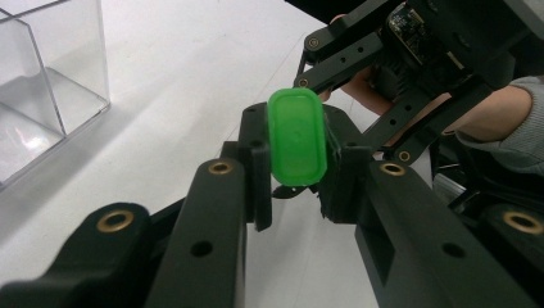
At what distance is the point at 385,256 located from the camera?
0.242 feet

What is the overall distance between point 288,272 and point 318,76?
0.401 feet

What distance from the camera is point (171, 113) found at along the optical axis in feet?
0.72

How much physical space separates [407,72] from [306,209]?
0.12 m

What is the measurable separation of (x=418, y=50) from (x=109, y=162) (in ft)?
0.63

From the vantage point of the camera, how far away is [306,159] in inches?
3.74

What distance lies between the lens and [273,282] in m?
0.17

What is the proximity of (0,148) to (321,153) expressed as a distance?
0.605ft

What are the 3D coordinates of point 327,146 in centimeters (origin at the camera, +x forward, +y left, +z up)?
(9.7, -1.9, 0.3)

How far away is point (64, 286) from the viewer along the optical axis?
4.1 cm

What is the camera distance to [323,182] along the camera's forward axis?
0.10 metres

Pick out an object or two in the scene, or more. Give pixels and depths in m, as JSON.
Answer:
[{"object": "green cap", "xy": [295, 136], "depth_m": 0.096}]

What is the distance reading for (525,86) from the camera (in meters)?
0.22

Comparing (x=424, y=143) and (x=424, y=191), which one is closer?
(x=424, y=191)

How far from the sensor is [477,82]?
0.13 metres

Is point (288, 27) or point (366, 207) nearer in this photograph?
point (366, 207)

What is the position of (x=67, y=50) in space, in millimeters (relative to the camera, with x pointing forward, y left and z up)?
(144, 107, 54)

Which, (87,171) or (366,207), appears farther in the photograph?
(87,171)
